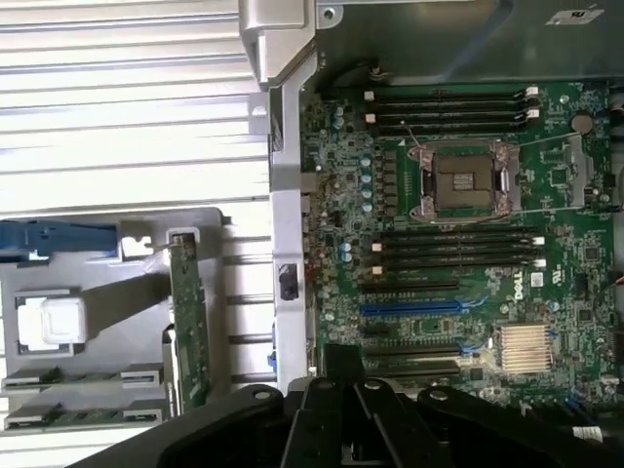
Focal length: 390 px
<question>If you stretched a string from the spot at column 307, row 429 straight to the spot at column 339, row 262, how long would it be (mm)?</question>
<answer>278 millimeters</answer>
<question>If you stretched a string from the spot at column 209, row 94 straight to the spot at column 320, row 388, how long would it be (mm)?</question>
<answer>346 millimeters</answer>
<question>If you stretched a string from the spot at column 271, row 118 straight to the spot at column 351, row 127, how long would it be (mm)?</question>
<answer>148 millimeters</answer>
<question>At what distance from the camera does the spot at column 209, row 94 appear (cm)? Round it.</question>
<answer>38 centimeters</answer>
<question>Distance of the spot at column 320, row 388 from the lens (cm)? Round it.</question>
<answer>11 centimeters</answer>
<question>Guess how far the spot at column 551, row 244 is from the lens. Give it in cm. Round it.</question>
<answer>36 centimeters</answer>
